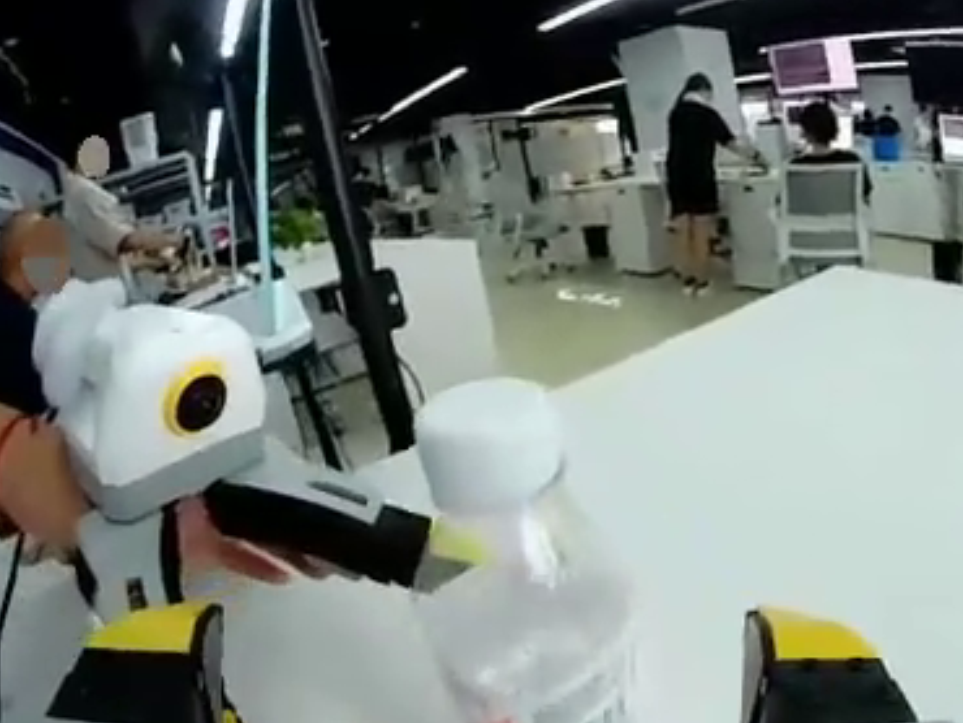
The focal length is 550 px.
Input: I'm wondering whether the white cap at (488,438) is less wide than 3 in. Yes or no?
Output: Yes.
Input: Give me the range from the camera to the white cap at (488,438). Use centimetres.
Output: 11.0 cm.
